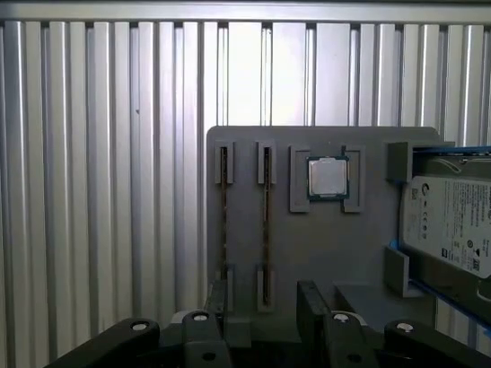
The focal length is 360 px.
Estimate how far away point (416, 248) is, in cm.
28.3
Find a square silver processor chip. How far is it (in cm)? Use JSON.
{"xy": [328, 170], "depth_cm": 30.2}
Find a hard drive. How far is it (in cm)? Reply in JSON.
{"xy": [461, 232], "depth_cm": 22.9}
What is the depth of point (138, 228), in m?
0.324
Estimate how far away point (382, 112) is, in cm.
31.6
